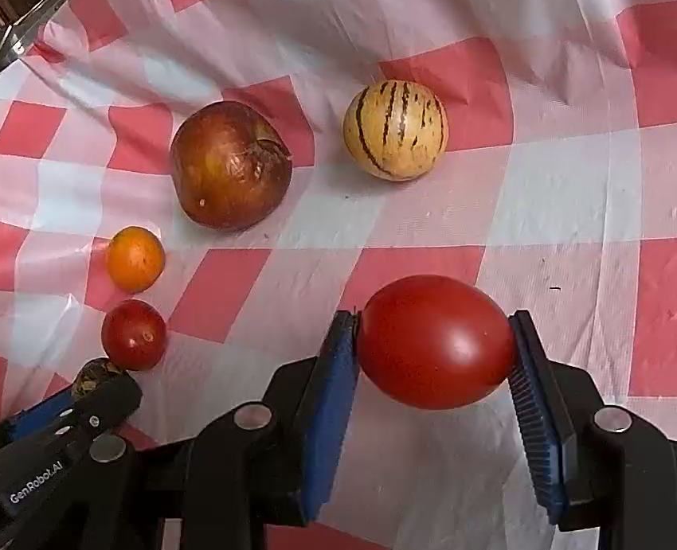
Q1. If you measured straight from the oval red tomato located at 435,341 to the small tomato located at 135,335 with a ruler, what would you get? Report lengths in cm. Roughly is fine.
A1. 18 cm

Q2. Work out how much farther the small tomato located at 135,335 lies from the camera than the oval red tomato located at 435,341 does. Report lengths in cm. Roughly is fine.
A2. 13 cm

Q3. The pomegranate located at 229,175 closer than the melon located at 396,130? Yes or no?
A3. No

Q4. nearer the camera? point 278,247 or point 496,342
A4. Point 496,342

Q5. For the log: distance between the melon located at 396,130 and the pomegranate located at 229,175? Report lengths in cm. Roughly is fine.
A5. 9 cm

